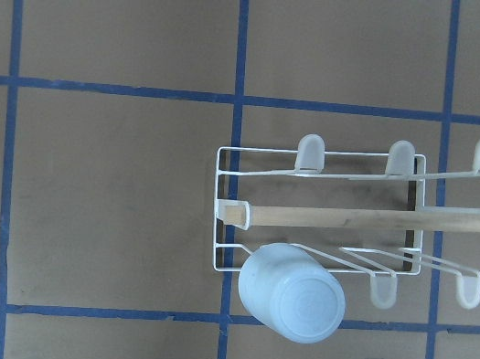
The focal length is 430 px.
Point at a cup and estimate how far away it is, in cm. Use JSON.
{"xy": [287, 291], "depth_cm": 30.7}
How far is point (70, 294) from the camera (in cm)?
45.4
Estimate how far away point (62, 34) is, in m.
0.44
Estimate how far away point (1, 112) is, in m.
0.44
